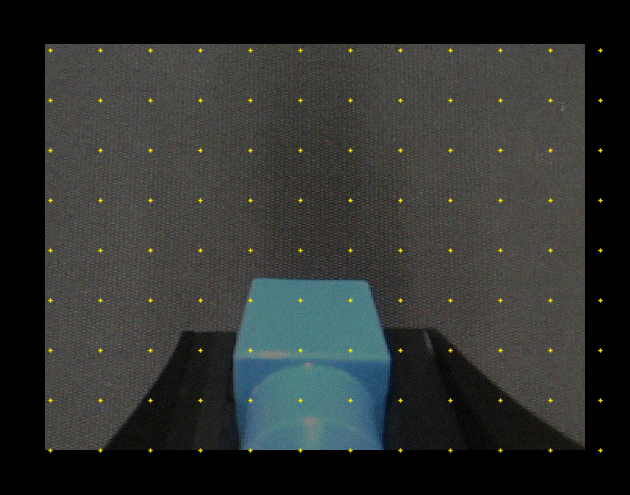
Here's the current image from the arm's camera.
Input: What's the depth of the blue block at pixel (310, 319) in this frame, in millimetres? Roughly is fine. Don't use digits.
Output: Ninety-six millimetres
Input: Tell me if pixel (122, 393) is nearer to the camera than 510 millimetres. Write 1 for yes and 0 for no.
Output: 1
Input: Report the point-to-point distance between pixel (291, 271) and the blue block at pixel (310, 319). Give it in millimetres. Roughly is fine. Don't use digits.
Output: One hundred fifty-eight millimetres
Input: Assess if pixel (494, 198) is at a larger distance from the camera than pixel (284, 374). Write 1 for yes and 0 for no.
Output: 1
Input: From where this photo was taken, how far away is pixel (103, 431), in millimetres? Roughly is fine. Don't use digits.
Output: Two hundred forty-seven millimetres
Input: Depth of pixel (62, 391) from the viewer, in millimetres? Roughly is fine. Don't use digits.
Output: Two hundred forty-nine millimetres
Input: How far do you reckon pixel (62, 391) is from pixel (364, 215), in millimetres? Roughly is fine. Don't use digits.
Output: One hundred seventy-two millimetres
